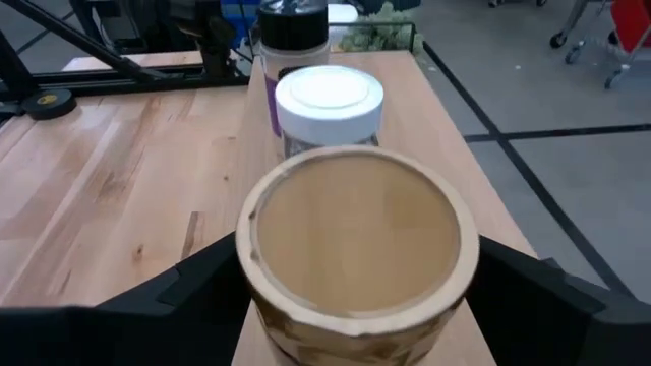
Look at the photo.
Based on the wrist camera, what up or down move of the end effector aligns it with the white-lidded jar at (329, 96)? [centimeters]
4.3 up
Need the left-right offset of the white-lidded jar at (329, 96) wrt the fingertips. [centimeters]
1.0 left
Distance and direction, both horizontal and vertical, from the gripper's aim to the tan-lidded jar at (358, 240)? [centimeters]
0.2 left, 0.9 up
